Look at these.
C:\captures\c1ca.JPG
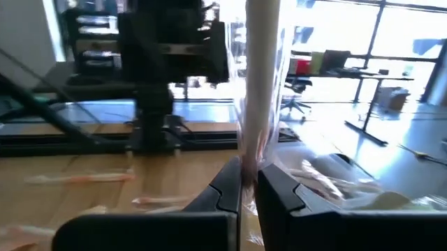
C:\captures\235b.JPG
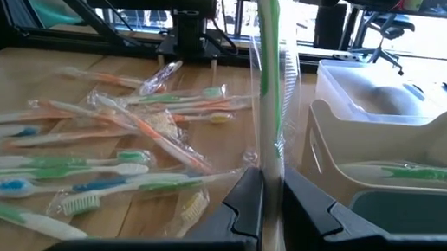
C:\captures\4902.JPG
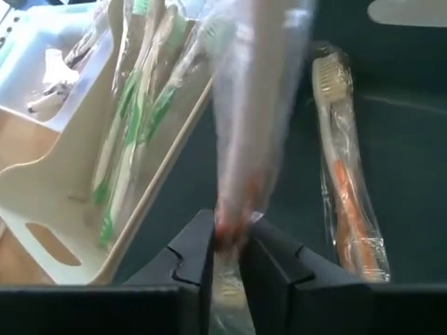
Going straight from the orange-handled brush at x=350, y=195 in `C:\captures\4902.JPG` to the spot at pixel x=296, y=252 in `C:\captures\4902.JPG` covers 10 centimetres.
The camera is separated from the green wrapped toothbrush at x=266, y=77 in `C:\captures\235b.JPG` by 9 centimetres.
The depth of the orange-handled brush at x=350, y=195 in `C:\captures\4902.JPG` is 16 centimetres.
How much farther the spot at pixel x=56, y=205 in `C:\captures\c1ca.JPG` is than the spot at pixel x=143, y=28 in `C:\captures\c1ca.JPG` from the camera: 17 centimetres.
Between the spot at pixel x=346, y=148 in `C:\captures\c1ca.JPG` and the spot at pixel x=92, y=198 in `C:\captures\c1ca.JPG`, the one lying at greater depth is the spot at pixel x=346, y=148 in `C:\captures\c1ca.JPG`.
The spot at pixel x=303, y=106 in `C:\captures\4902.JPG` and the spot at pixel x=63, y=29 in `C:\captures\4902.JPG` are 31 centimetres apart.
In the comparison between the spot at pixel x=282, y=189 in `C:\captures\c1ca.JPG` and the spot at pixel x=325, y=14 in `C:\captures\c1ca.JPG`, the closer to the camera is the spot at pixel x=282, y=189 in `C:\captures\c1ca.JPG`.
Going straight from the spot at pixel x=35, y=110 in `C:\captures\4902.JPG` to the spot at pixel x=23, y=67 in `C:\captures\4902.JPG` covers 6 centimetres.
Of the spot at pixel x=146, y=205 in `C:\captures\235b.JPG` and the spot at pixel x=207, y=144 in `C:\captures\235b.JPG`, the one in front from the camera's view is the spot at pixel x=146, y=205 in `C:\captures\235b.JPG`.
